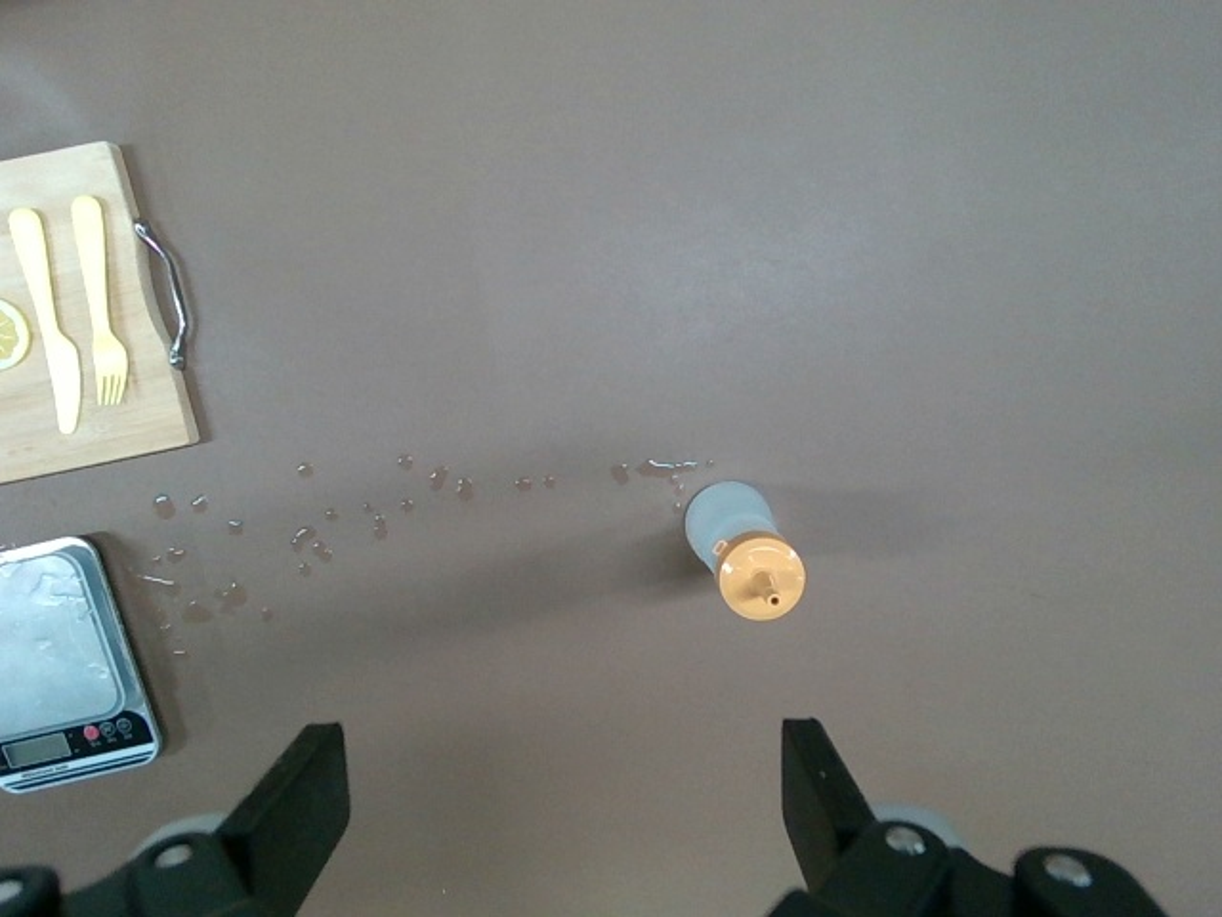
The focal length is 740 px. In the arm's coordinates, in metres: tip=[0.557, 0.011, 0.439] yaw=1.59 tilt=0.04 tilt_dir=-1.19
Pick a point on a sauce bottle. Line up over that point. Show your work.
Sauce bottle: pixel (747, 554)
Going straight down, the gripper lands at: (619, 462)
Error right in the image: about 0.081 m
Error up in the image: about -0.037 m
Image right, in the arm's axes = (cos(yaw), sin(yaw)) = (cos(1.59), sin(1.59)) = (-0.019, 1.000)
Image up, in the arm's axes = (-sin(yaw), cos(yaw)) = (-1.000, -0.019)
Move = error right * image right + error up * image up = 0.081 * (-0.019, 1.000) + (-0.037) * (-1.000, -0.019) = (0.035, 0.082) m
Target = tip + move = (0.557, 0.011) + (0.035, 0.082) = (0.592, 0.093) m
Distance to move = sqrt(0.035^2 + 0.082^2) = 0.089 m
Lined up to begin with (within 0.02 m)? 0.089 >= 0.02, so no
